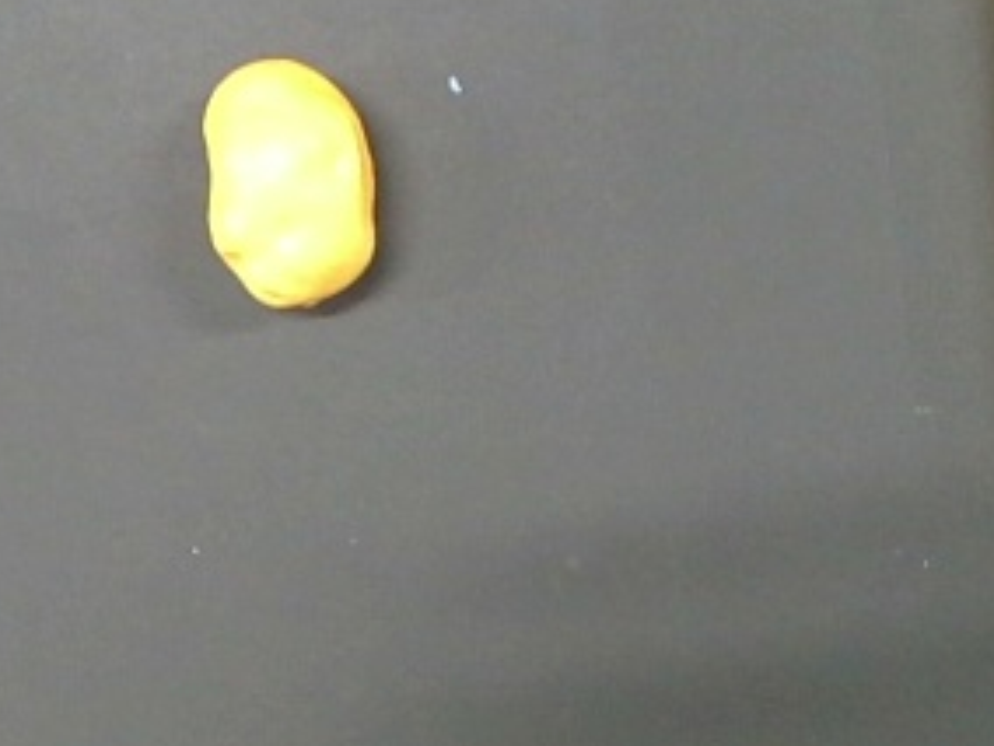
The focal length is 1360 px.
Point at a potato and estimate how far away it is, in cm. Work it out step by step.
Location: (288, 183)
Edge pixels: (283, 60), (300, 308)
Span in pixels = √((300 − 283)² + (308 − 60)²) = 249 px
Real span ≈ 9.5 cm
Distance from the camera = focal length × real span ÷ span in pixels = 1360 × 9.5 ÷ 249 = 51.9 cm
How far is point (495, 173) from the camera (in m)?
0.553
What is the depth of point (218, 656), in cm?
59.2
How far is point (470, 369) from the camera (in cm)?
56.7
